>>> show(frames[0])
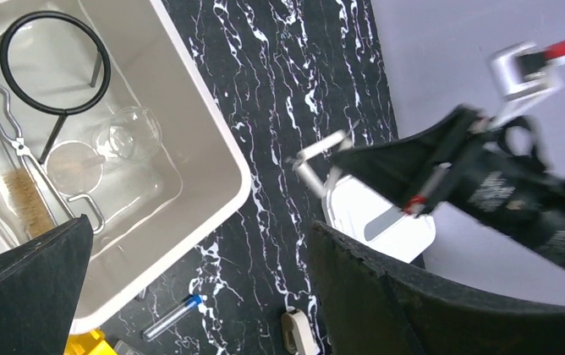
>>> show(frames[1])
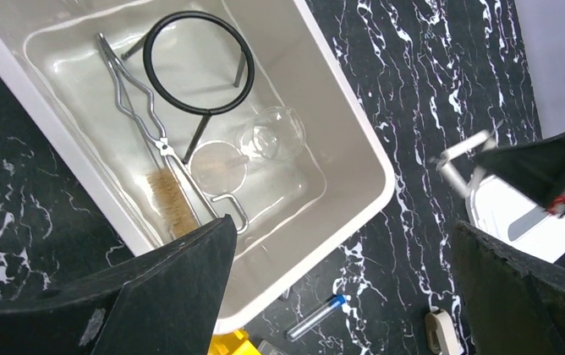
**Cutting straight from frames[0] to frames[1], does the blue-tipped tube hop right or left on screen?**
right

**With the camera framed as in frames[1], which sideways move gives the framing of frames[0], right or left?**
right

